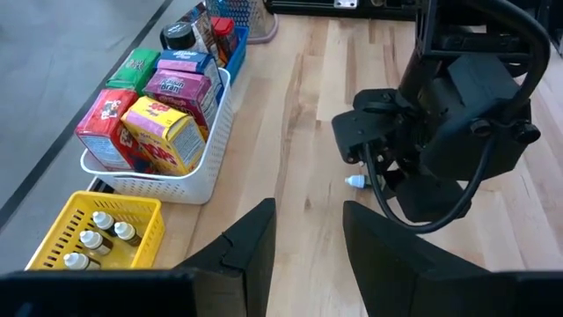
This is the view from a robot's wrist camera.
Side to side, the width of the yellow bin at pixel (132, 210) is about 83 mm.
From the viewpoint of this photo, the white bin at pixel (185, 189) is 341 mm away.
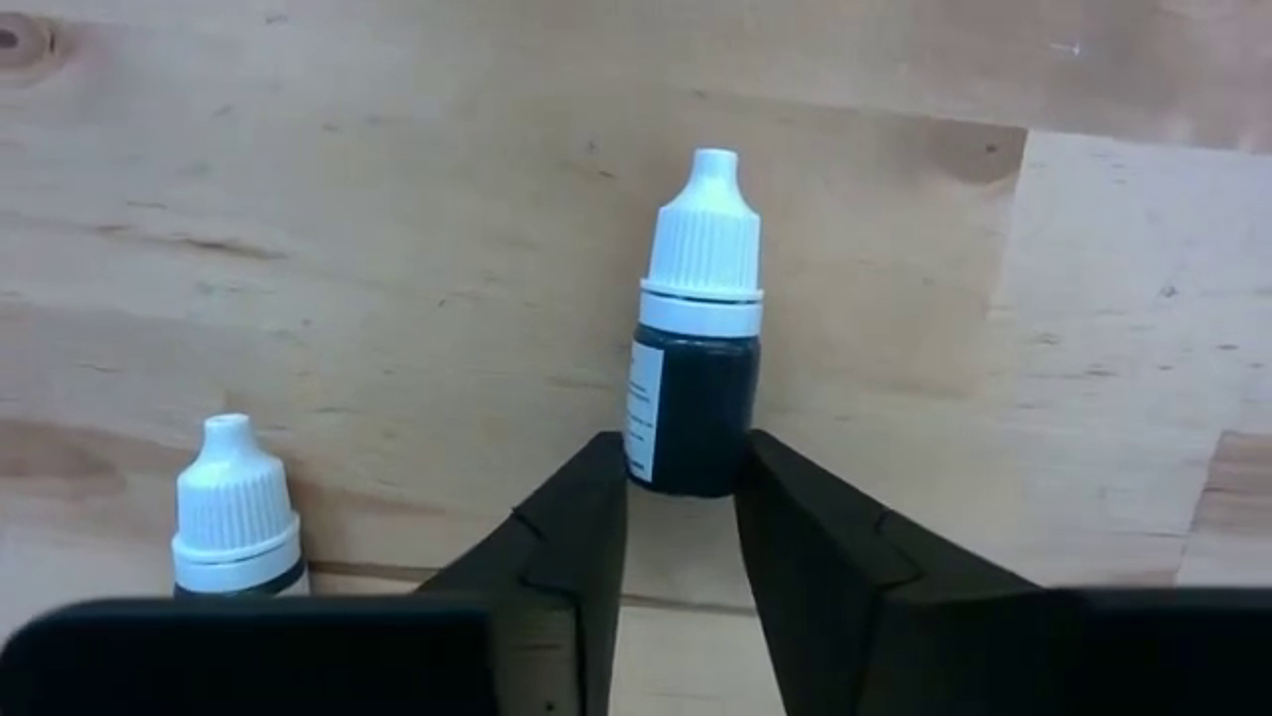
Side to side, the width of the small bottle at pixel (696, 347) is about 16 mm.
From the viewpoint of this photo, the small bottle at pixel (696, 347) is 85 mm away.
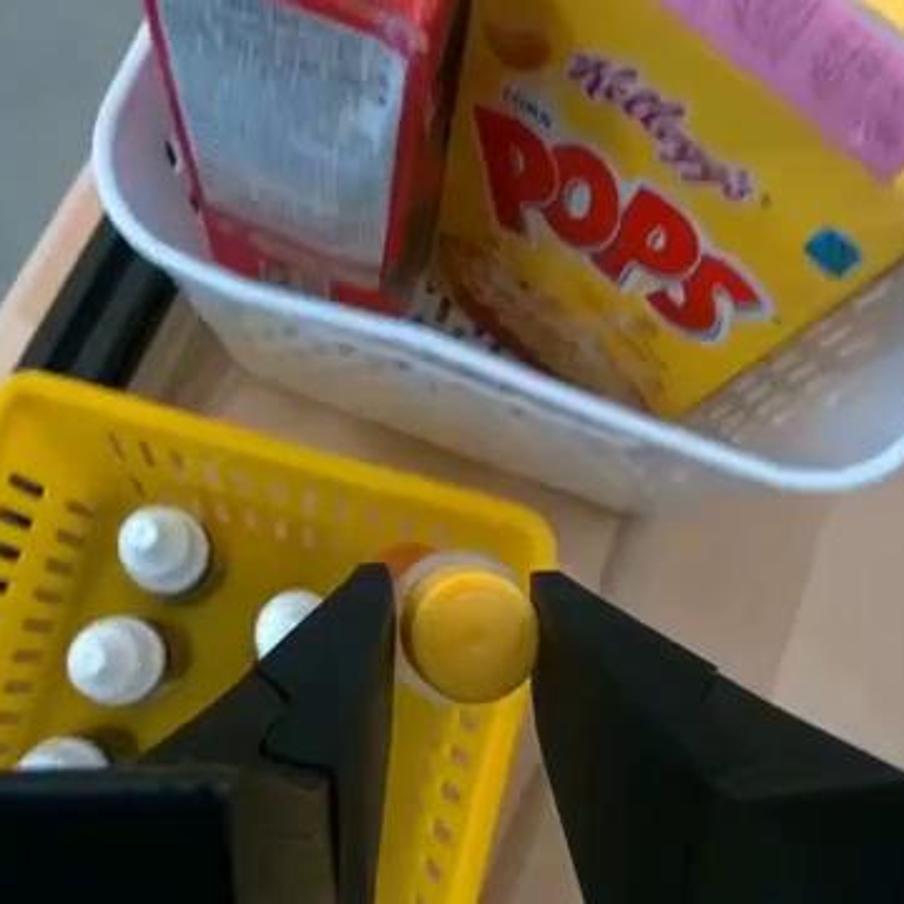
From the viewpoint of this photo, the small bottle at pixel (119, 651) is 162 mm away.
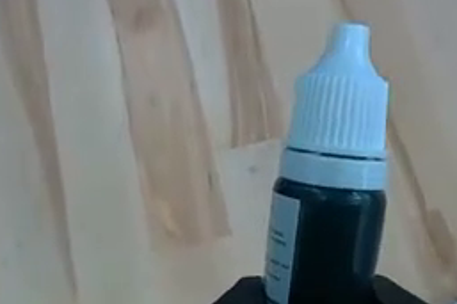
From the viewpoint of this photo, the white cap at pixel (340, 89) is 86 mm away.
